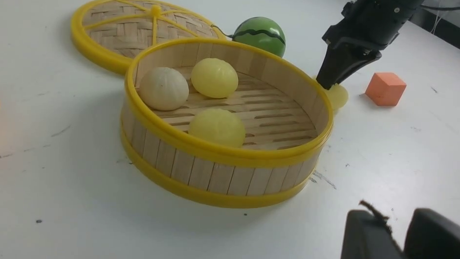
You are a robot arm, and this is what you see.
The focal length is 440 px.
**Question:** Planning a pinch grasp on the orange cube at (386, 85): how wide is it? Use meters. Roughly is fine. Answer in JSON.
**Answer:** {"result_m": 0.05}

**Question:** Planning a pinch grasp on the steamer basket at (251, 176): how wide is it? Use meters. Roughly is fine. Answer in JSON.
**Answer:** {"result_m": 0.19}

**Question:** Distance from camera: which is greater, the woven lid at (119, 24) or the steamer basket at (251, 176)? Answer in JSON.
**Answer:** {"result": "woven lid"}

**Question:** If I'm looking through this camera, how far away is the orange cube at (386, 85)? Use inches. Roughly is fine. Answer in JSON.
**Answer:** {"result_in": 24}

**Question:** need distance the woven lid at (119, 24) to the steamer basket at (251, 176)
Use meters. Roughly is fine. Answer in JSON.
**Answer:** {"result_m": 0.31}

